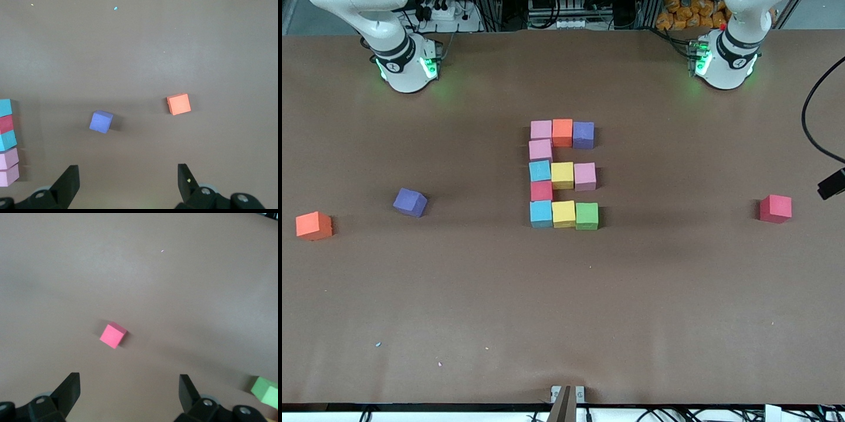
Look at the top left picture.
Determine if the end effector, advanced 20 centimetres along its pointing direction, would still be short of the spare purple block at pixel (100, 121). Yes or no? Yes.
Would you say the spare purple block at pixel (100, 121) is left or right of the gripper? Left.
